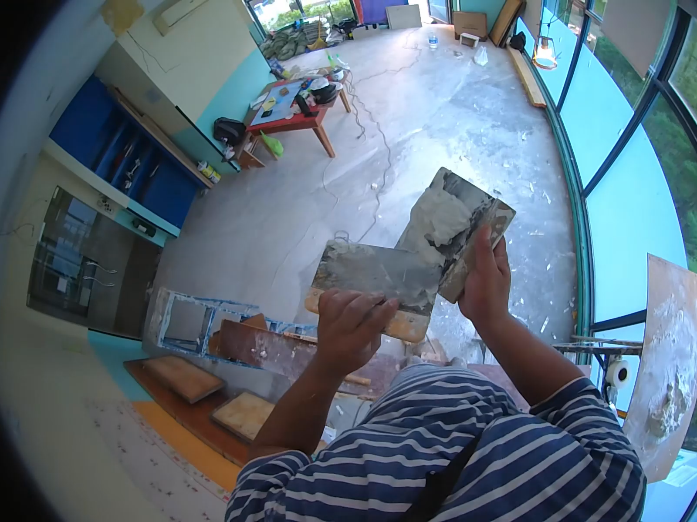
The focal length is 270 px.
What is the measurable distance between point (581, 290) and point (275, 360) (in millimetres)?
2449

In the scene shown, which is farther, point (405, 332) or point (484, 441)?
point (405, 332)

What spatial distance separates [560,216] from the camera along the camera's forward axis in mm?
1933

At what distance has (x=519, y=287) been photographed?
75.99 inches

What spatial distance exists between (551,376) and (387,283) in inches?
11.19

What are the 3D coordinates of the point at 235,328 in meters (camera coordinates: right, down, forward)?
(-0.753, 0.436, 1.611)

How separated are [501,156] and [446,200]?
2722mm

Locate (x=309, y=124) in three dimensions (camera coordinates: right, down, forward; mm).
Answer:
(-415, -1338, 2370)

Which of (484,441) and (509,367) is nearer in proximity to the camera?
(484,441)

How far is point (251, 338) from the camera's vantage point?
156.8 cm

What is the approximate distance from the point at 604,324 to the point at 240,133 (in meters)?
4.179

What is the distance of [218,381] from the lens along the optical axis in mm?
2530

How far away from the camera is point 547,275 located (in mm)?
1846

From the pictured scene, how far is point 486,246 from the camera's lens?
28.6 cm

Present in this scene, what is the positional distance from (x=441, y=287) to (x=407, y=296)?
48 mm

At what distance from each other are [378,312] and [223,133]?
10.255ft

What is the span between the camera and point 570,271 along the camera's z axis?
1768mm

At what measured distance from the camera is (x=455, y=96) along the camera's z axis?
269.8 centimetres

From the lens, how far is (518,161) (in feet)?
7.378

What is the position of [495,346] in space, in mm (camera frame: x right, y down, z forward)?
(197, 118, 311)
